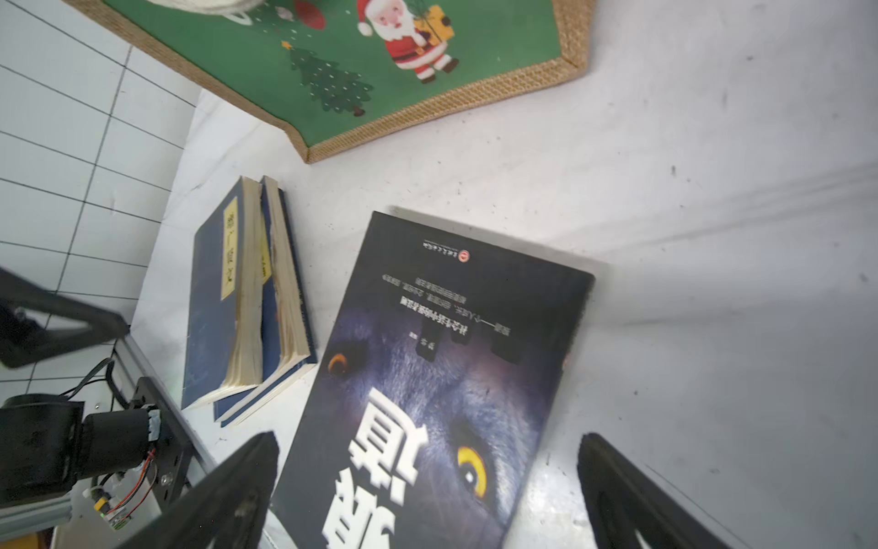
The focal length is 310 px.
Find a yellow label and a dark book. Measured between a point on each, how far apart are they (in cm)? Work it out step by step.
Yellow label: at (230, 214), depth: about 30.3 cm
Dark book: at (416, 443), depth: about 16.8 cm
Gap across the image: about 23.5 cm
Depth gap = 30.3 - 16.8 = 13.5 cm
Total distance = sqrt(gap across the image^2 + depth gap^2) = sqrt(23.5^2 + 13.5^2) = 27.1 cm
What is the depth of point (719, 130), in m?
0.13
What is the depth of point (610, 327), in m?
0.14
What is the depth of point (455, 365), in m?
0.16
